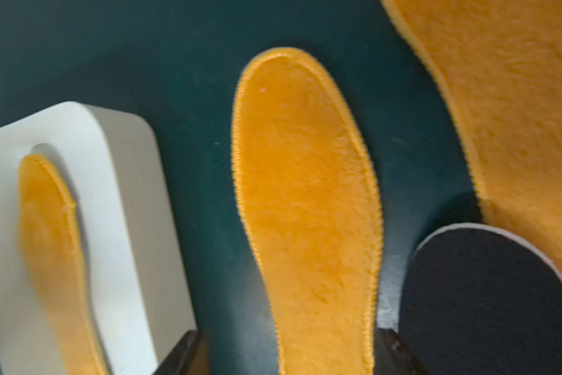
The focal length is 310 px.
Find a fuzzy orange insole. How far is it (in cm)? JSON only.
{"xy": [301, 164], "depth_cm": 17.0}
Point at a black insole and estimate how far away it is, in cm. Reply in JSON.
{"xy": [493, 329], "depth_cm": 14.2}
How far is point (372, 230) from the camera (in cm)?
16.1
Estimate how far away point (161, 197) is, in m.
0.205
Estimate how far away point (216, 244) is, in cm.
20.5
